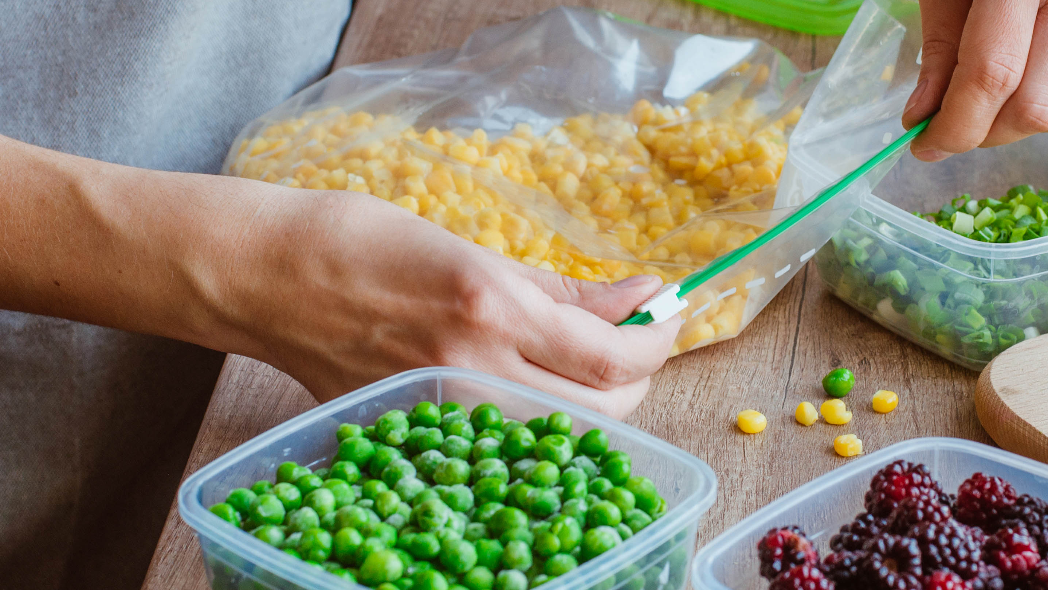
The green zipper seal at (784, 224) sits 21.3 inches from the camera.
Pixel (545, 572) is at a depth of 15.3 inches.
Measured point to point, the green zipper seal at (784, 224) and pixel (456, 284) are 5.2 inches apart.
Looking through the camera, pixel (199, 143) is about 28.2 inches away.
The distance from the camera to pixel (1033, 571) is 15.8 inches.
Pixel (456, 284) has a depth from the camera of 18.5 inches.
